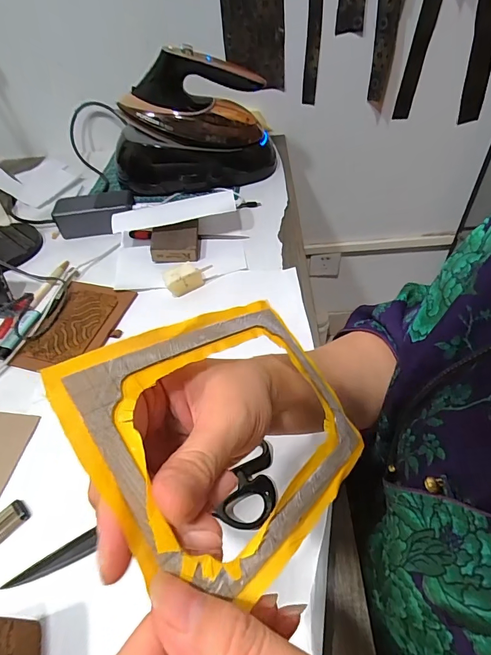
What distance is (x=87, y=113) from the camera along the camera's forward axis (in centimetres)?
80.9

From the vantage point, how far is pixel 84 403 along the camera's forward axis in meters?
0.137

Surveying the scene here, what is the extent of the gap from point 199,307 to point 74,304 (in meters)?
0.177

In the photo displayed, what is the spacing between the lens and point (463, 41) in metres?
0.739

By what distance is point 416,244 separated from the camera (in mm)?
1126

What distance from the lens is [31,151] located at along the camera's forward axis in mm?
890

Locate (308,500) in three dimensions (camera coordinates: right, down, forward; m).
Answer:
(0.028, 0.078, 0.168)

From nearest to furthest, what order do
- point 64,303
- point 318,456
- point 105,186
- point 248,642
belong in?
1. point 248,642
2. point 318,456
3. point 64,303
4. point 105,186

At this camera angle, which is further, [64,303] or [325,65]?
[325,65]

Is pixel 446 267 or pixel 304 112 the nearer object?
pixel 446 267

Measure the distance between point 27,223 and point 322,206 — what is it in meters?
0.746

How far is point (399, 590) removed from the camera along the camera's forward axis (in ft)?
0.816

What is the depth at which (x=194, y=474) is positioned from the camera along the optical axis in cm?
14.1

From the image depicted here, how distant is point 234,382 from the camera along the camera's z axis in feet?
0.616

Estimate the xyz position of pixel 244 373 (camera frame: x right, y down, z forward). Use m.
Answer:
(-0.001, 0.025, 0.199)

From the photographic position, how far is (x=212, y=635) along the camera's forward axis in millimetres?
109

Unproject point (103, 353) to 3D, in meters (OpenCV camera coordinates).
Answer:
(-0.057, 0.011, 0.151)

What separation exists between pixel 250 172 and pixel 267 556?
71.5cm

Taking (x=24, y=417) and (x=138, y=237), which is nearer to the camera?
(x=24, y=417)

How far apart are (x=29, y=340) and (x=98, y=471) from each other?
1.424ft

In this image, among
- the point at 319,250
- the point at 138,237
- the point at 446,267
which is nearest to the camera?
the point at 446,267

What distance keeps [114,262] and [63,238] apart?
131 millimetres

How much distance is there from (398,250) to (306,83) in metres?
0.557
